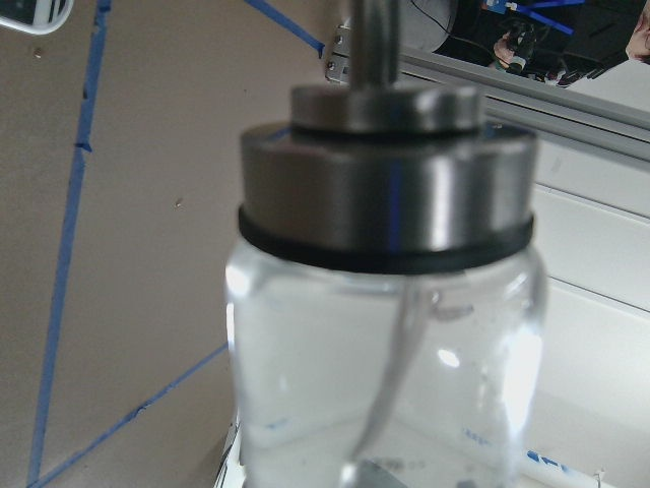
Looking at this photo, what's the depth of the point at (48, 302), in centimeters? 30.5
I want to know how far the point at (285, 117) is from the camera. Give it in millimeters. 553
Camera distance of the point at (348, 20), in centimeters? 59.5
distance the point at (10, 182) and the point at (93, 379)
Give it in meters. 0.196
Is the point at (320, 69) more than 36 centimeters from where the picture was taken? yep
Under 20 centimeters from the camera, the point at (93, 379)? nope
